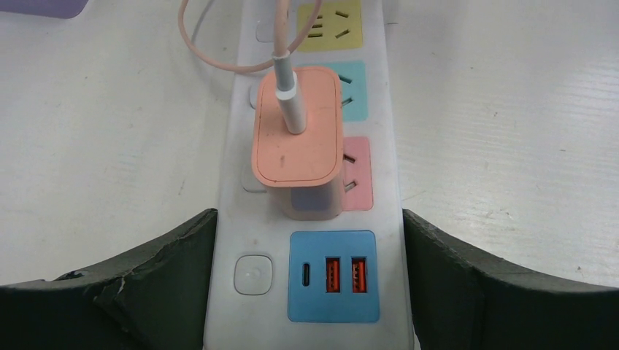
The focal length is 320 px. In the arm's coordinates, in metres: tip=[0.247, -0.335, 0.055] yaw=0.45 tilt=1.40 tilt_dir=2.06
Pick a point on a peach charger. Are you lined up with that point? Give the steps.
Peach charger: at (298, 131)
Going straight down, the gripper lands at: (301, 217)
Error right in the picture ≈ 0.010 m
Error up in the picture ≈ 0.007 m
Picture right, in the arm's axes = (cos(yaw), sin(yaw)) = (cos(0.45), sin(0.45)) = (0.900, 0.435)
Picture up, in the arm's axes = (-sin(yaw), cos(yaw)) = (-0.435, 0.900)
Move = error right × picture right + error up × picture up = 0.010 × (0.900, 0.435) + 0.007 × (-0.435, 0.900) = (0.006, 0.011) m
Target = tip + move = (0.247, -0.335) + (0.006, 0.011) = (0.253, -0.324) m
Distance to move = √(0.006² + 0.011²) = 0.013 m
Lined up (within 0.02 m)? 0.013 < 0.02, so yes
